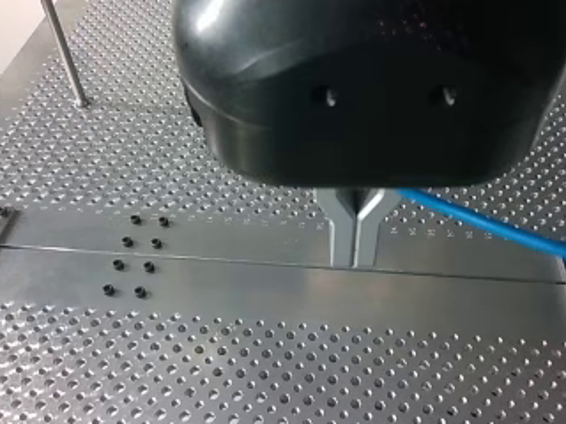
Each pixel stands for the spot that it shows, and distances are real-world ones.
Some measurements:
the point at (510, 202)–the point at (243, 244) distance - 0.302 metres
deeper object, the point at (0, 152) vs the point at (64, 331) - The point at (0, 152)
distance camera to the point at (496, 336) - 0.483 metres
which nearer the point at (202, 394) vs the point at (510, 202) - The point at (202, 394)
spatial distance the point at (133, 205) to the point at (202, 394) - 0.238 metres
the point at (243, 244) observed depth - 0.562 metres
